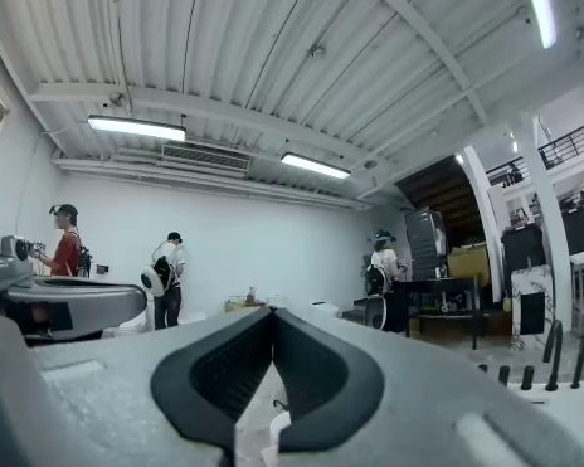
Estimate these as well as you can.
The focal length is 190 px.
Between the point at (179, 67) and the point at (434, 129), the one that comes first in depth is the point at (179, 67).
